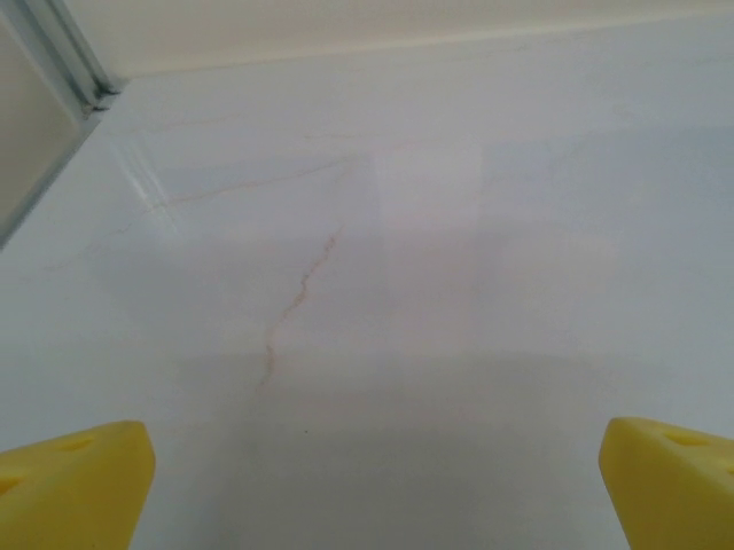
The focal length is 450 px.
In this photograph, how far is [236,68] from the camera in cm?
40.8

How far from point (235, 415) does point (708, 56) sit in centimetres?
39.5

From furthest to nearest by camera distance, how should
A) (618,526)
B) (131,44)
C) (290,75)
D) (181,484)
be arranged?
(131,44) > (290,75) > (181,484) > (618,526)

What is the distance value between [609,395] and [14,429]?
0.250 meters

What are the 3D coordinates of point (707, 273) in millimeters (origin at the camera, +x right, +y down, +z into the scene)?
(155, 0, 203)

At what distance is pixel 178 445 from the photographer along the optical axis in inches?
7.15

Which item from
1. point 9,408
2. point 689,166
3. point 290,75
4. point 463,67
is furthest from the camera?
point 290,75

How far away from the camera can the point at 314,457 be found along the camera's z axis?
172 mm

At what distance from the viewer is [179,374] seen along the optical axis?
8.00 inches

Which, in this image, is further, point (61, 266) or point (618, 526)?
point (61, 266)

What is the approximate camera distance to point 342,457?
171mm

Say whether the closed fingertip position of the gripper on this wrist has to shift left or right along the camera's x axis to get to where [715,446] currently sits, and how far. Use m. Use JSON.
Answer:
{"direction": "right", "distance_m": 0.056}

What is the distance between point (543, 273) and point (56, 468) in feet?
0.651

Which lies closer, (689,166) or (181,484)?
(181,484)

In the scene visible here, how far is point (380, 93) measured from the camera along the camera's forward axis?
347mm

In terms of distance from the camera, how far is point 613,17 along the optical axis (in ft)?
1.232

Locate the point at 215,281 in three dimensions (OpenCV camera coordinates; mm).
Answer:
(-80, 4, 238)

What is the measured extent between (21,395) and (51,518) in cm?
18.0

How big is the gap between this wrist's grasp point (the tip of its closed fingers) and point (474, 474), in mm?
85

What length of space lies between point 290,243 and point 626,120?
0.745 feet

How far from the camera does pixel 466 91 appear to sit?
1.090 ft

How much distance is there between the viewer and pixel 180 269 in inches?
9.70

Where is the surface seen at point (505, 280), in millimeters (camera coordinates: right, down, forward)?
(66, 3, 215)

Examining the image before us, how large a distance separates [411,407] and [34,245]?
0.829 feet

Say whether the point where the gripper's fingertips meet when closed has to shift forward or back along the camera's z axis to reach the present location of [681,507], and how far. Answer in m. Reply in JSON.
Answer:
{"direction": "back", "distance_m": 0.023}

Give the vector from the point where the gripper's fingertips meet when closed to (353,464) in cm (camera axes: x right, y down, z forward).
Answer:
(-0.7, 3.6, 7.5)

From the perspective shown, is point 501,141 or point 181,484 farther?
point 501,141
